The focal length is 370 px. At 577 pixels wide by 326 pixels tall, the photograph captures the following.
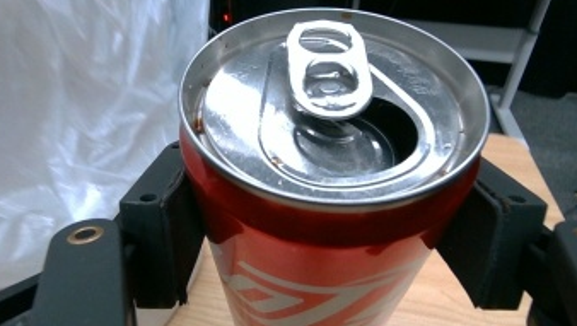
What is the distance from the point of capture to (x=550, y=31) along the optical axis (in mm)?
1601

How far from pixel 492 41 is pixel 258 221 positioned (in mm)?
1798

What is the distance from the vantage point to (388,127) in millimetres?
82

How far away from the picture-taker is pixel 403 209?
64mm

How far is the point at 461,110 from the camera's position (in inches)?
3.18

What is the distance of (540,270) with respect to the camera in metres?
0.07

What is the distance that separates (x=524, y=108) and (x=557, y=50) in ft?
0.92

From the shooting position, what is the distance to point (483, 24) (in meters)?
1.59

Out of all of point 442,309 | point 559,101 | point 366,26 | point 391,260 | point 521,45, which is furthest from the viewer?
point 559,101

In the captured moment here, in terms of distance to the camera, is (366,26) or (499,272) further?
(366,26)

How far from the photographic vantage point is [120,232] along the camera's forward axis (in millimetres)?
69

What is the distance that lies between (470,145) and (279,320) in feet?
0.19

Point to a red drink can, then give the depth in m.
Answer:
(325, 193), 0.066 m

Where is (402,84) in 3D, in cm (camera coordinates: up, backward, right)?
(1.8, -8.5, 2.6)

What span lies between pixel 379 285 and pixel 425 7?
1774mm

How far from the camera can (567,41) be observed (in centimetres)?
161.5

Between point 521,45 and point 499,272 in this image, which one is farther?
point 521,45

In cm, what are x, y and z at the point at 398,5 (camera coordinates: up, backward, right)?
(69.5, -161.5, 48.6)
